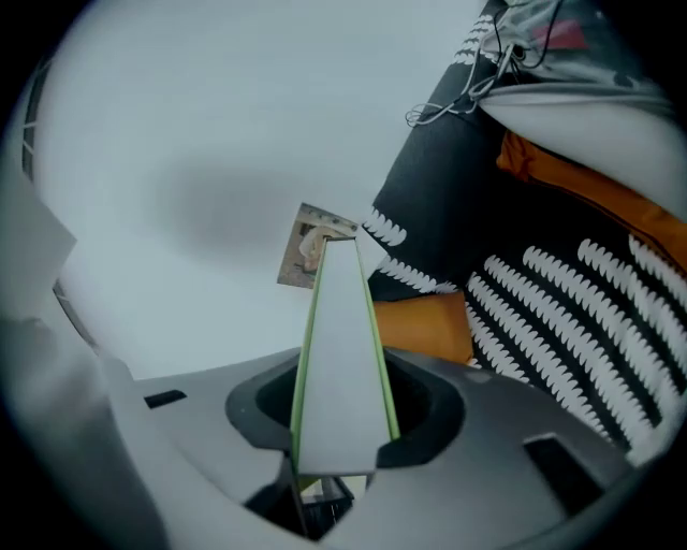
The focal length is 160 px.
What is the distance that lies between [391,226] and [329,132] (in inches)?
9.23

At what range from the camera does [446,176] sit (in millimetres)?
291

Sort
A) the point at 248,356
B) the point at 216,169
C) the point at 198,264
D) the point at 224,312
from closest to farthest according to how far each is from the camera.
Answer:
the point at 216,169, the point at 198,264, the point at 224,312, the point at 248,356

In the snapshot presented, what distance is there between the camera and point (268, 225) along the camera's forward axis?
0.348 metres

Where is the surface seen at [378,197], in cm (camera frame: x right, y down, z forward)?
(7.3, -17.1, 34.6)

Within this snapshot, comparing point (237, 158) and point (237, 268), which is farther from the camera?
point (237, 268)

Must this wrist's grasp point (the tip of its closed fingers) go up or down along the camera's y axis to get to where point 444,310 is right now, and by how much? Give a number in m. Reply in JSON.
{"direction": "down", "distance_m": 0.034}

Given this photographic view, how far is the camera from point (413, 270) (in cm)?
36.8

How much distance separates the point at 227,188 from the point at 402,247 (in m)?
0.413

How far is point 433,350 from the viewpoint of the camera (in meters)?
0.269

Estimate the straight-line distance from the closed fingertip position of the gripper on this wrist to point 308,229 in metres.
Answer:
0.292

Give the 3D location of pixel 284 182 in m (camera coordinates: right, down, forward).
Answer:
(-0.129, -0.191, 0.305)

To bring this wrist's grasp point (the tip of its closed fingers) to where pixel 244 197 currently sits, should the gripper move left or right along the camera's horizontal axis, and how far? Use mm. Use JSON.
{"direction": "left", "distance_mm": 218}

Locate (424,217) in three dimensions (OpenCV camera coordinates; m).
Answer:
(0.172, -0.120, 0.325)

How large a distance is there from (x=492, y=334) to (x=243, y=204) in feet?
2.071

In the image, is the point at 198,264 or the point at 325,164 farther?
the point at 198,264

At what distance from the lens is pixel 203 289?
40.6cm

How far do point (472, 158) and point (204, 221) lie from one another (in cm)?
63.7

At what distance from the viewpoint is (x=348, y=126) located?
0.860ft

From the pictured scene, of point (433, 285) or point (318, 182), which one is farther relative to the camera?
point (433, 285)

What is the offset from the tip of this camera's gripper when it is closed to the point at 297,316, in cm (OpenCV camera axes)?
(-15.4, 9.4, 41.0)

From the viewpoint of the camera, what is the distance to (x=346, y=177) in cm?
32.1

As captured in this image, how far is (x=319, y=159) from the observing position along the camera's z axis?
0.292 metres

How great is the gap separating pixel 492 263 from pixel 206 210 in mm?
712

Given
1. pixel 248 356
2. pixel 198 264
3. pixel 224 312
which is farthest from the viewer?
pixel 248 356

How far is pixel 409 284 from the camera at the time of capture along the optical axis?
38.1 cm

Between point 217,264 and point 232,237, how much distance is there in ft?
0.332
